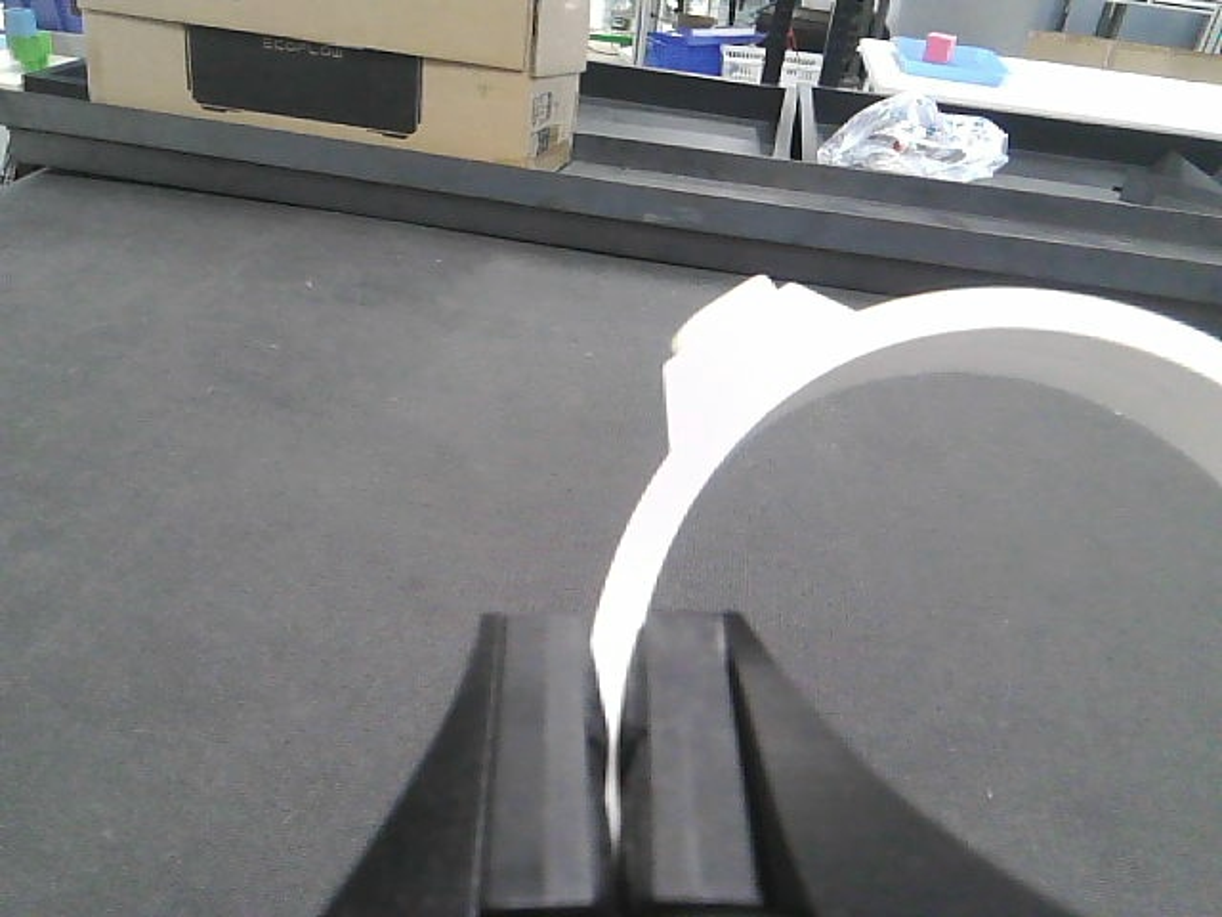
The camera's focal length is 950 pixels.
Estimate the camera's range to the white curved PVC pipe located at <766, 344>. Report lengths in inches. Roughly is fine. Approximately 6 inches.
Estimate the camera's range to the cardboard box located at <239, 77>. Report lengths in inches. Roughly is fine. Approximately 39 inches.
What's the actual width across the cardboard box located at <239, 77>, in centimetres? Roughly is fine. 9 centimetres or so.
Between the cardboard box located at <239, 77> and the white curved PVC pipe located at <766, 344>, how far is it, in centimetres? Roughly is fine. About 99 centimetres, straight-line.
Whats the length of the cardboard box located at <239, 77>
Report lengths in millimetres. Somewhere around 509 millimetres.
